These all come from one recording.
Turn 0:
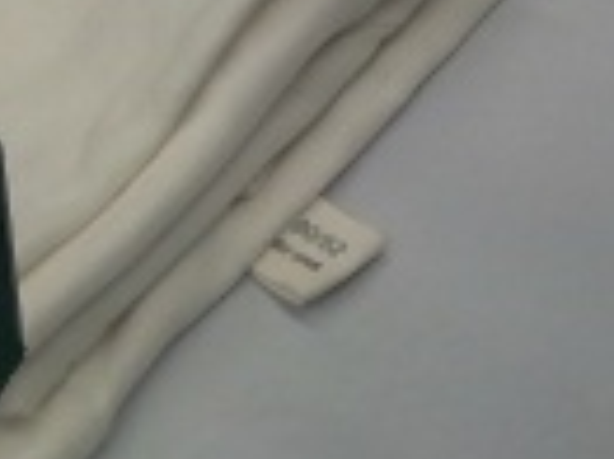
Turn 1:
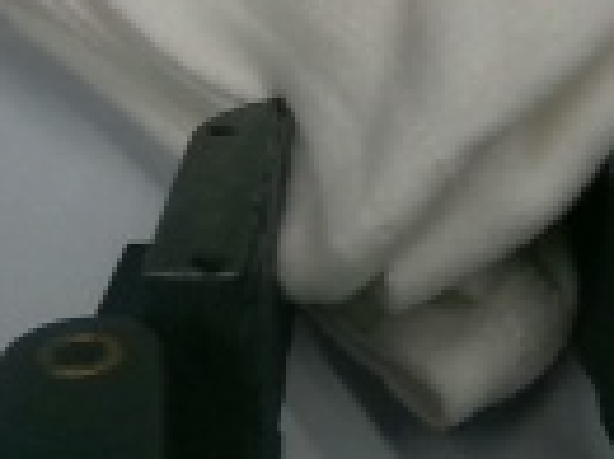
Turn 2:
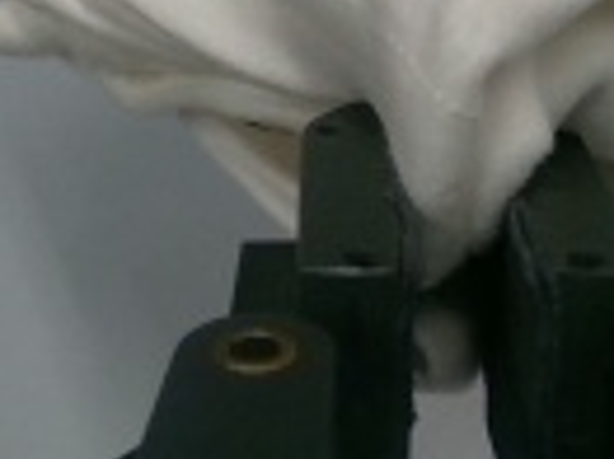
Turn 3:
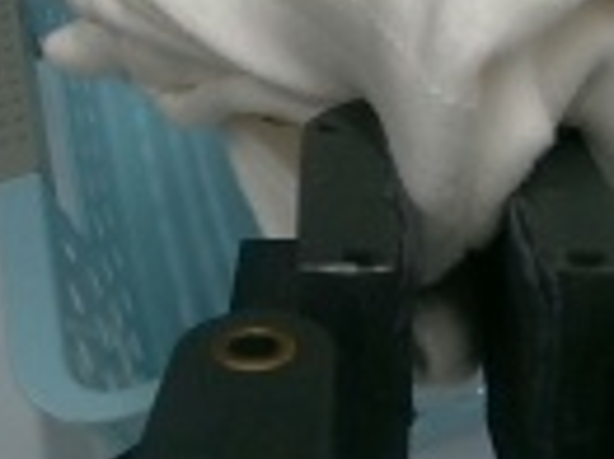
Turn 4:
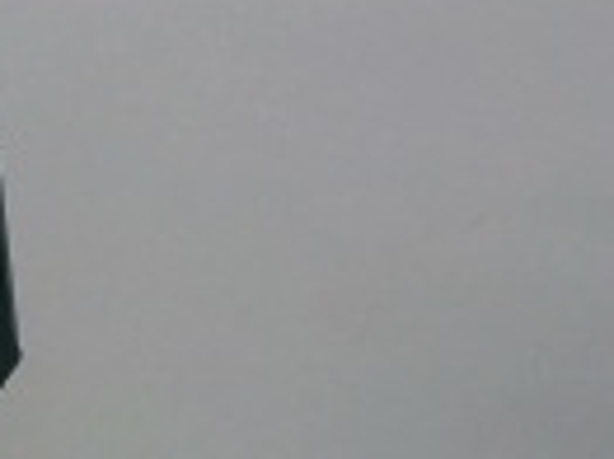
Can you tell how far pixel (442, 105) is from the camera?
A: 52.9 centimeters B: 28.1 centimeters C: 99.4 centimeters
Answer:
B
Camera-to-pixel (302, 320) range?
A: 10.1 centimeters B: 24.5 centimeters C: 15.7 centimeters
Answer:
B
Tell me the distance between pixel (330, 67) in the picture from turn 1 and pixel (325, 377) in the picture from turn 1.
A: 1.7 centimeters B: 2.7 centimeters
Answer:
B
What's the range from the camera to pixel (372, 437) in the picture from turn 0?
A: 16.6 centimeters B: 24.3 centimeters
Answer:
A
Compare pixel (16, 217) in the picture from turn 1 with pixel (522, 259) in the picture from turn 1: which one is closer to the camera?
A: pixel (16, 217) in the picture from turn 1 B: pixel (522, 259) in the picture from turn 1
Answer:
B
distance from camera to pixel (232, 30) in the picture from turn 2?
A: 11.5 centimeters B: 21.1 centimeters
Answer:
A
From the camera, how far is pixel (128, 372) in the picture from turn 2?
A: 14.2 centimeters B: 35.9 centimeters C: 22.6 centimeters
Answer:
C
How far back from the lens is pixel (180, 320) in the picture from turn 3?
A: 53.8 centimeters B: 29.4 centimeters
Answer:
B
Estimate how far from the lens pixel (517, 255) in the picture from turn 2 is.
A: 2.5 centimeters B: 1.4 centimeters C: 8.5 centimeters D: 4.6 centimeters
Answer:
C
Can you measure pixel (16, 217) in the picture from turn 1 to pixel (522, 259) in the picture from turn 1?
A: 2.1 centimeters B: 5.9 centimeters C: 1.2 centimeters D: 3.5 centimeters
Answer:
B
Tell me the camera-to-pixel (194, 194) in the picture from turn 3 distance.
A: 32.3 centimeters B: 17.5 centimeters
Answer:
A
